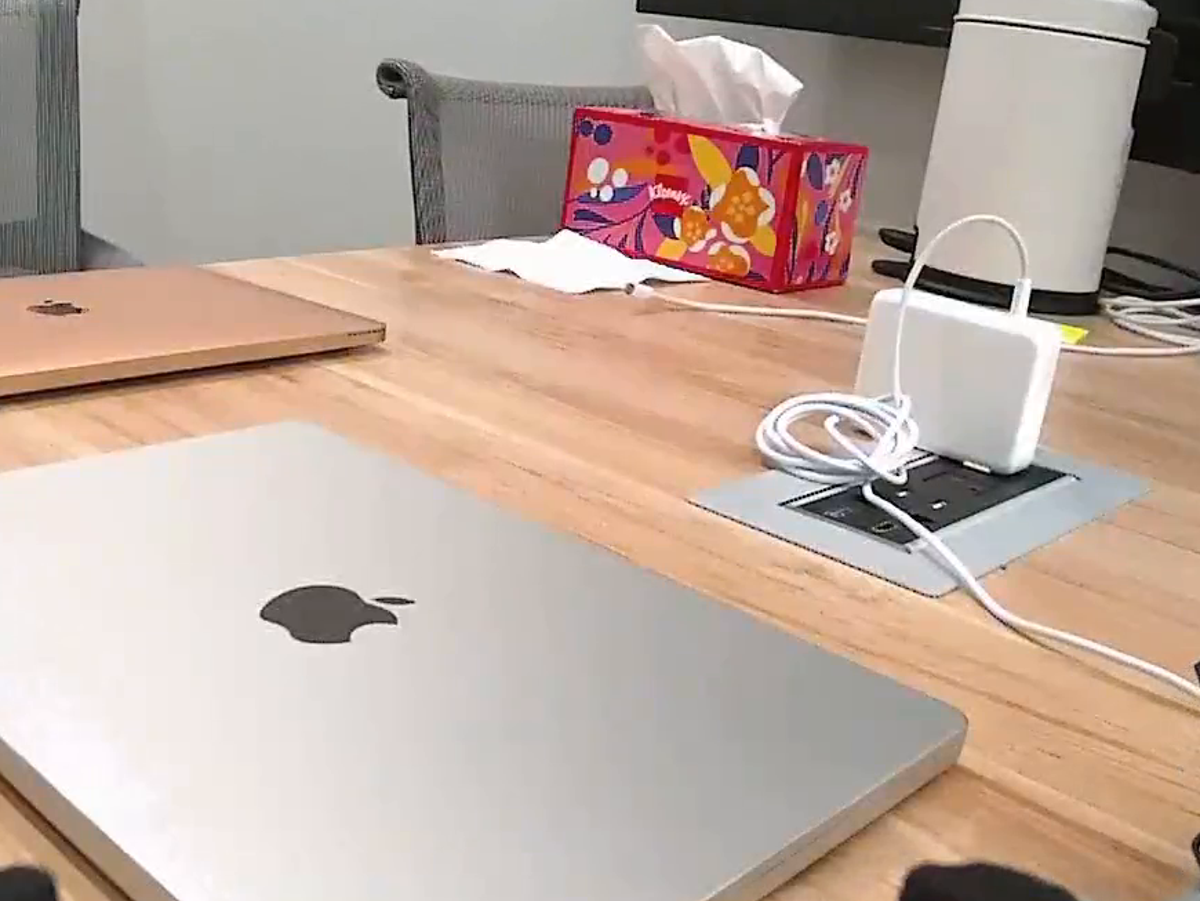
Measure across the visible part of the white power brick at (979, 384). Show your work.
Real size ≈ 9.6 cm
Opposite edges: (860, 356), (1047, 401)
Size in pixels = √((1047 − 860)² + (401 − 356)²) = 192 px
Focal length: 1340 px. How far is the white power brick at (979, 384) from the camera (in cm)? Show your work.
Depth = focal length × real size ÷ size in pixels = 1340 × 9.6 ÷ 192 = 67.0 cm
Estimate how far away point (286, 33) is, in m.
2.135
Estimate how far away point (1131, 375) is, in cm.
89.9
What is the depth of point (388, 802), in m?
0.312
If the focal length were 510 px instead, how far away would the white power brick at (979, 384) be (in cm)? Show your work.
Depth = focal length × real size ÷ size in pixels = 510 × 9.6 ÷ 192 = 25.5 cm
